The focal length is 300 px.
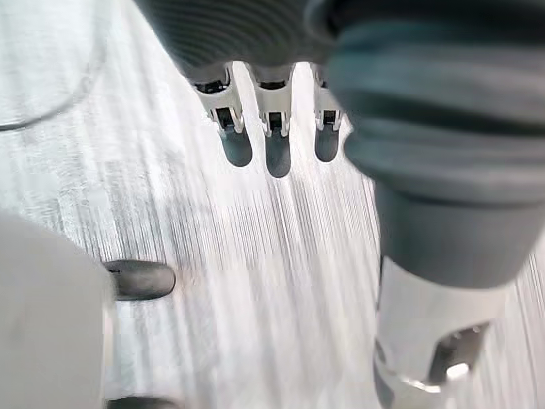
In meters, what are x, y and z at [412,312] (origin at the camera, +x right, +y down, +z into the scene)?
(0.030, 0.023, 0.062)

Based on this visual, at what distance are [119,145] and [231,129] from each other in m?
0.447

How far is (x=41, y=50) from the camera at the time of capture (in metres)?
0.504

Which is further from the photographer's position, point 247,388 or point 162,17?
point 247,388

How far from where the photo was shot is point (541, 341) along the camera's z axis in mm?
847

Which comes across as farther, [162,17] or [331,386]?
[331,386]

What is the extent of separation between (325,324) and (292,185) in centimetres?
29.4

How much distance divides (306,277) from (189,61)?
56.1 cm

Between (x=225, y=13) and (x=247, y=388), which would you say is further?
(x=247, y=388)

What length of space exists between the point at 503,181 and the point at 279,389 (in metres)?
0.627

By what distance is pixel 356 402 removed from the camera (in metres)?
0.608

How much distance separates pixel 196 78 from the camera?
0.334ft

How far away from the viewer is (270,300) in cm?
57.7

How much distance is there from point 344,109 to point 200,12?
35 millimetres

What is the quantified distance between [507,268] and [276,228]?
1.796 feet

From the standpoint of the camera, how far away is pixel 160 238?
532 millimetres

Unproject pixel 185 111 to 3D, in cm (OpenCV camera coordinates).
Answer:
(-15.8, -17.1, 56.9)

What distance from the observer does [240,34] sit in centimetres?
6.9

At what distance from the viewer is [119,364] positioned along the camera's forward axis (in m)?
0.486

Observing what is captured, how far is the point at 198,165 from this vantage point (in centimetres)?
56.6

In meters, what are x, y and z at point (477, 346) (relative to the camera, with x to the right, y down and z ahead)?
(0.045, 0.031, 0.062)
